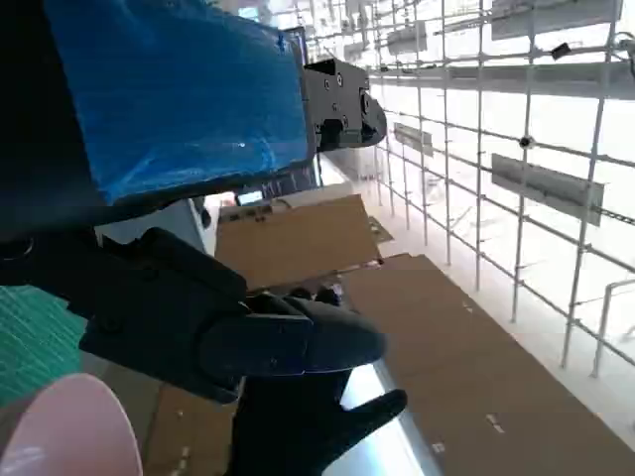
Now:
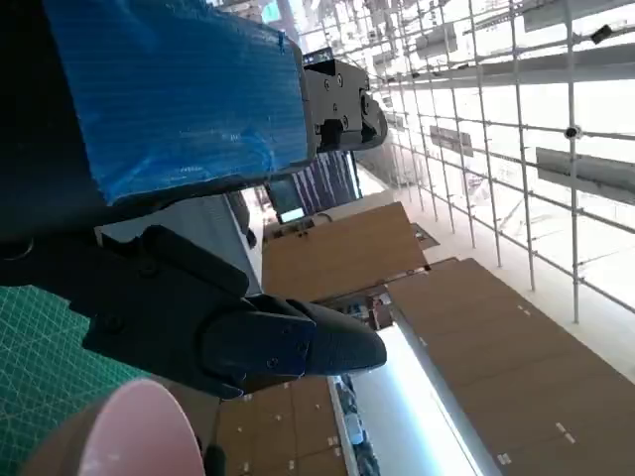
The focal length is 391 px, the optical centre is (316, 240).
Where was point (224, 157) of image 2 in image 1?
on the gripper
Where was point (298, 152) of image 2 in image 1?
on the gripper
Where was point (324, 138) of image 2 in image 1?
on the gripper
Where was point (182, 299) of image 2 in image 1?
on the gripper
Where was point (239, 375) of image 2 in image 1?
on the gripper
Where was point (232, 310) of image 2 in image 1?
on the gripper
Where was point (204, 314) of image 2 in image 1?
on the gripper
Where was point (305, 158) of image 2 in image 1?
on the gripper
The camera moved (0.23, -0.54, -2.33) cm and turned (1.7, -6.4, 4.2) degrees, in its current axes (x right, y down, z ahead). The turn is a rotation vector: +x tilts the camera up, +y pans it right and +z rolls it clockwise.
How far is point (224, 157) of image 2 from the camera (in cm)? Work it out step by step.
Match in image 1: it moves with the camera, so can't triangulate
Depth ~ 6.5 cm
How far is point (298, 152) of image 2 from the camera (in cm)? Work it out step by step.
Match in image 1: it moves with the camera, so can't triangulate
Depth ~ 7.8 cm
